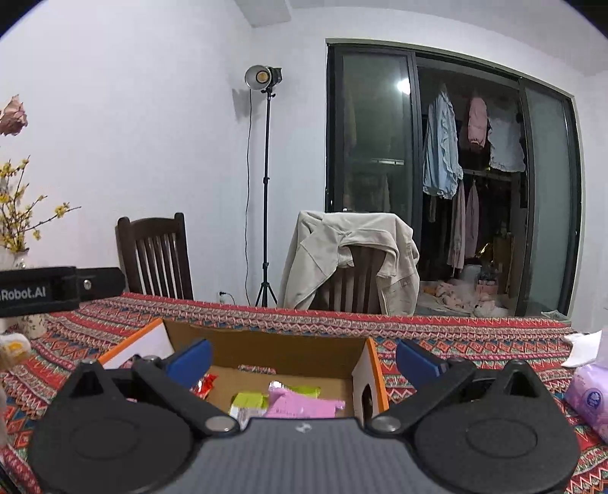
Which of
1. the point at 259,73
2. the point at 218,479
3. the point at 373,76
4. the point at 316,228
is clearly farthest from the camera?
the point at 373,76

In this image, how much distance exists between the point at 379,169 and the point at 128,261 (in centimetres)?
170.9

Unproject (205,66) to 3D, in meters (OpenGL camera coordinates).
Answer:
(-0.540, 1.133, -1.157)

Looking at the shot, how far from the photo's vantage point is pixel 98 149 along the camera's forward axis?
2.156 ft

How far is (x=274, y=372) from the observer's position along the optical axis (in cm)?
40.1

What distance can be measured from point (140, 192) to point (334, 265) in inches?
32.37

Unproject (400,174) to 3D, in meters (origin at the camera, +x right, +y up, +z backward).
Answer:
(0.689, 0.723, -1.862)

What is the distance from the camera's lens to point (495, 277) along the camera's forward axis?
10.178ft

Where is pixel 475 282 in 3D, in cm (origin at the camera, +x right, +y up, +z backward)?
(218.6, -10.3, -316.0)

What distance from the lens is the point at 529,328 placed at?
1.698 feet

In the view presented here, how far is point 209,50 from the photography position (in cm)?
114.6

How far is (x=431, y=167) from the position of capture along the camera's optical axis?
2240 millimetres

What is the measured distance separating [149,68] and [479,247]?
12.122 ft

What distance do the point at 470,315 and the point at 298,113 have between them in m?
2.402

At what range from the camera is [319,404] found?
9.39 inches

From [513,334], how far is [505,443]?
0.632m

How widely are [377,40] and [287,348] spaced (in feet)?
7.339

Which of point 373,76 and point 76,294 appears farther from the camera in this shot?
point 373,76

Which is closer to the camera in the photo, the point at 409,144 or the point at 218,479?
the point at 218,479

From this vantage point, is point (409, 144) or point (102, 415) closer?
point (102, 415)

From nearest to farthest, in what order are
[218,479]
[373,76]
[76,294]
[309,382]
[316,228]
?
[218,479]
[76,294]
[309,382]
[316,228]
[373,76]

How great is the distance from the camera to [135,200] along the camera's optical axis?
0.878 metres

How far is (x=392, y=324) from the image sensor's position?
580mm
